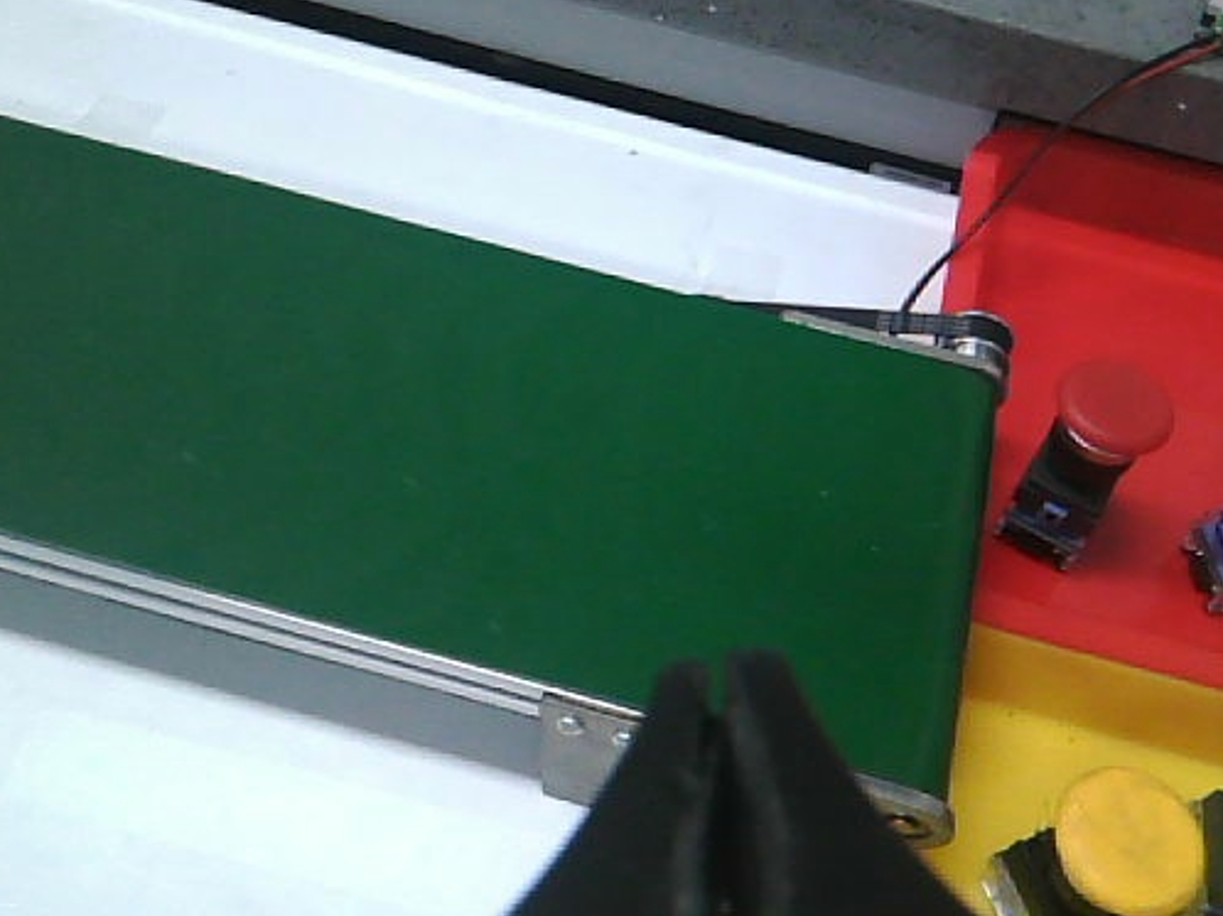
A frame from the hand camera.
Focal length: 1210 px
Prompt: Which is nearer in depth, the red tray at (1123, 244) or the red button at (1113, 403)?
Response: The red button

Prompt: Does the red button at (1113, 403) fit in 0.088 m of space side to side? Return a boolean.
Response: True

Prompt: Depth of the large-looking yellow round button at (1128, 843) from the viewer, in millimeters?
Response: 304 mm

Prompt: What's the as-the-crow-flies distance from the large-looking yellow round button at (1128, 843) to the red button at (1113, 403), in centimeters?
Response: 14.2 cm

